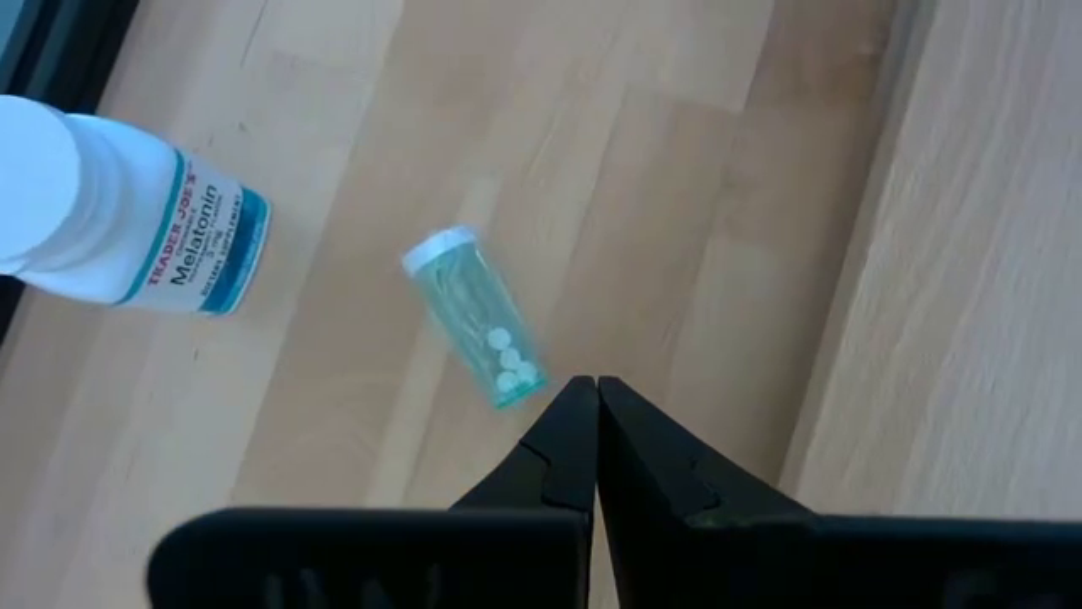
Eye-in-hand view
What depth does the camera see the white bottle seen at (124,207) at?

About 13.8 cm.

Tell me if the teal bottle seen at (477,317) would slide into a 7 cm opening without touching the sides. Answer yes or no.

Yes.

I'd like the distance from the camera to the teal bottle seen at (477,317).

Estimated at 19.9 cm.

